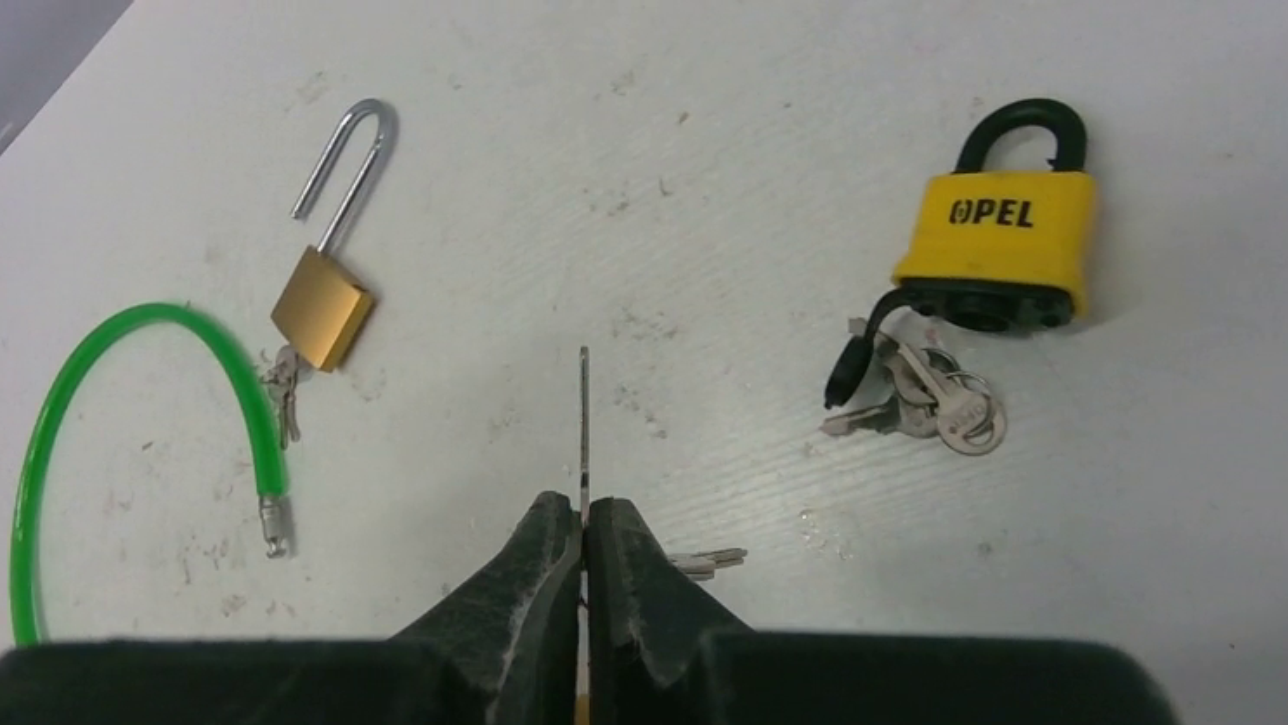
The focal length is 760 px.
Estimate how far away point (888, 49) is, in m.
0.255
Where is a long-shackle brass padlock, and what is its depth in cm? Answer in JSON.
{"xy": [325, 304], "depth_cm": 37.7}
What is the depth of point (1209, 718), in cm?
18.9
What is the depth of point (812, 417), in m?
0.253
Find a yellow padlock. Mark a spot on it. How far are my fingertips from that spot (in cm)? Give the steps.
Where the fingertips would meet: at (582, 507), depth ≈ 14.9 cm
Yellow padlock: at (988, 273), depth ≈ 20.2 cm
Forward = object depth − fingertip depth = 20.2 − 14.9 = 5.3 cm
Right of the fingertips ≈ 10.9 cm
Down from the fingertips ≈ -5.6 cm
Straight-line distance = √(forward² + right² + down²) = √(5.3² + 10.9² + (-5.6)²) = 13.4 cm
